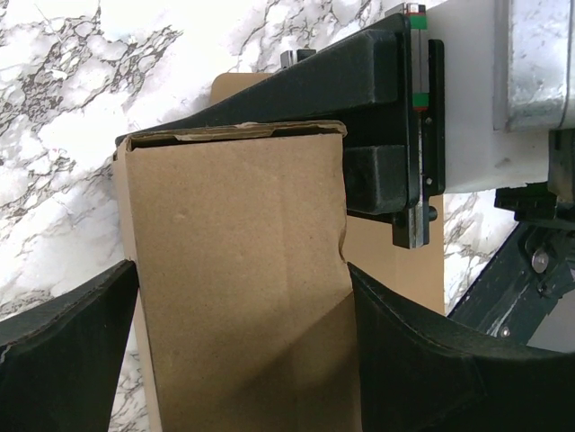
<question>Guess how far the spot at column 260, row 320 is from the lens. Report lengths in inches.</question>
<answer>4.4in from the camera.</answer>
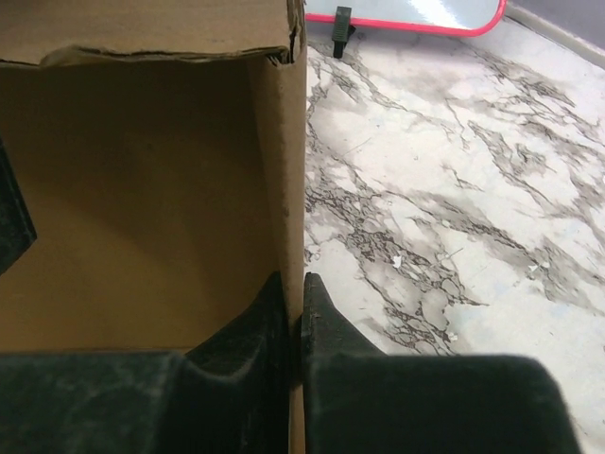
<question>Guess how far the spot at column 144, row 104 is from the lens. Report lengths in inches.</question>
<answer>4.6in from the camera.</answer>
